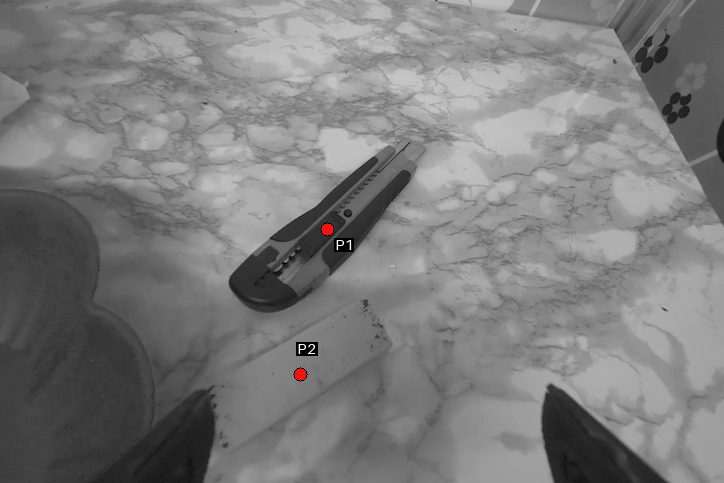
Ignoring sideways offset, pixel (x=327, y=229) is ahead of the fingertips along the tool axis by 11.7cm.
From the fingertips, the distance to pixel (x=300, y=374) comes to 8.6cm.
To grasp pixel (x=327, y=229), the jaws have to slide left.
